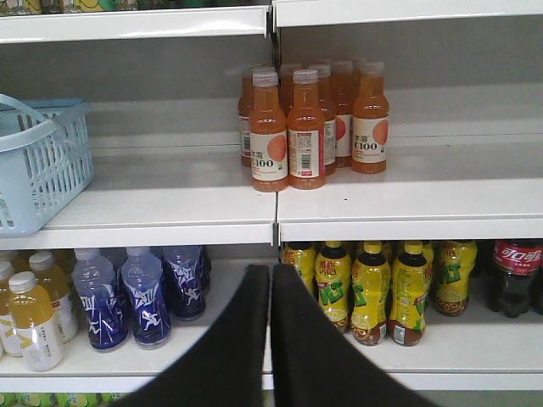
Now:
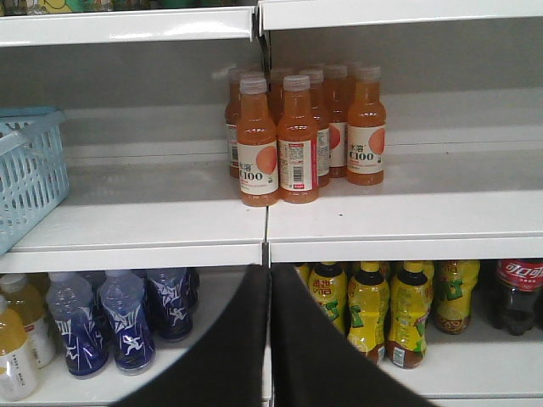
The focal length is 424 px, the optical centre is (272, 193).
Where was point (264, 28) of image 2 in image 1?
[276, 25]
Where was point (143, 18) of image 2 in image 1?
[168, 16]
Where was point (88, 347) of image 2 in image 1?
[110, 322]
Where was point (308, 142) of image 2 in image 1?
[316, 131]
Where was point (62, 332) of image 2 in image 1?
[86, 308]
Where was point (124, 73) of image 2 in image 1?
[143, 68]
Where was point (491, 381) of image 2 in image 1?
[487, 359]
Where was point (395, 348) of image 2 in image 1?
[396, 327]
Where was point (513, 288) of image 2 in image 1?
[509, 272]
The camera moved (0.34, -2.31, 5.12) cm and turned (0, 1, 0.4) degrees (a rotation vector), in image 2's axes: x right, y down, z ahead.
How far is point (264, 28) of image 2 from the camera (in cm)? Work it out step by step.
Match in image 1: (276, 25)
Lens distortion: small
Without the rotation = (276, 25) rotated by (0, -1, -0.4) degrees = (267, 25)
Parallax in x = 267 - 264 = 3 px, too small to triangulate
Depth ~ 45.9 cm
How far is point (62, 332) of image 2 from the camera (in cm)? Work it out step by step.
Match in image 1: (86, 308)
Lens distortion: small
Without the rotation = (86, 308) rotated by (0, -1, -0.4) degrees = (78, 310)
Parallax in y = 310 - 332 = -22 px
Pixels from centre = 310 - 193 = 117 px
Depth = (focal length * move down - pixels from centre * move ahead) / parallax = (424 * (-2.31) - 117 * 5.12) / (-22) = (-979.44 - 599.04) / (-22) = -1578.48 / (-22) = 71.7 cm
